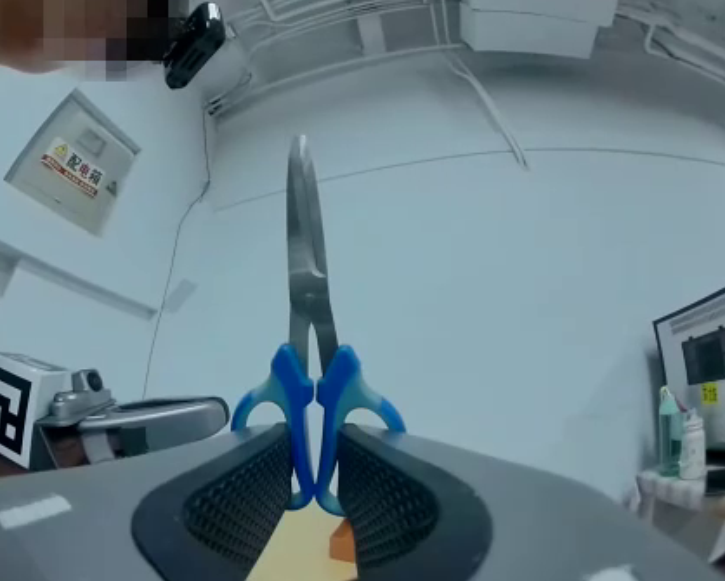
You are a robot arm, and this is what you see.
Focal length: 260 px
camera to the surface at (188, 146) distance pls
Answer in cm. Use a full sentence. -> The depth of the surface at (188, 146) is 129.7 cm.
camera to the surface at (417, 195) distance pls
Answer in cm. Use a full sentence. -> The depth of the surface at (417, 195) is 115.3 cm.
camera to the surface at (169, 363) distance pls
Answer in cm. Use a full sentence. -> The depth of the surface at (169, 363) is 102.8 cm.
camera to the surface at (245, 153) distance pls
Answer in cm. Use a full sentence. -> The depth of the surface at (245, 153) is 148.7 cm.
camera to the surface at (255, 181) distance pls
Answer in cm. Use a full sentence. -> The depth of the surface at (255, 181) is 137.0 cm.
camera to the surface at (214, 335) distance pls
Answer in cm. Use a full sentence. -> The depth of the surface at (214, 335) is 105.2 cm.
